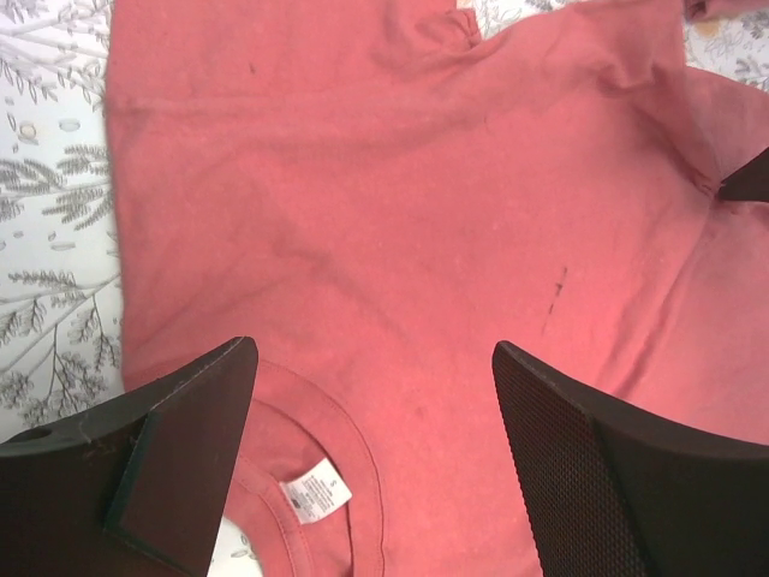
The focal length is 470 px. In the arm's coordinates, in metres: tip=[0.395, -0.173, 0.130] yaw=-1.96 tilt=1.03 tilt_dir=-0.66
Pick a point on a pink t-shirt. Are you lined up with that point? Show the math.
Pink t-shirt: at (362, 186)
Going straight down, the gripper lands at: (286, 343)
Gap right in the picture ≈ 0.041 m
Gap up in the picture ≈ 0.090 m
Picture right, in the arm's axes = (cos(yaw), sin(yaw)) = (cos(-1.96), sin(-1.96)) = (-0.379, -0.925)
Picture up, in the arm's axes = (-sin(yaw), cos(yaw)) = (0.925, -0.379)
Move = gap right * picture right + gap up * picture up = 0.041 * (-0.379, -0.925) + 0.090 * (0.925, -0.379) = (0.068, -0.072) m
Target = tip + move = (0.395, -0.173) + (0.068, -0.072) = (0.463, -0.245) m
Distance to move = sqrt(0.068^2 + (-0.072)^2) = 0.099 m
Lined up (within 0.02 m)? 0.099 >= 0.02, so no
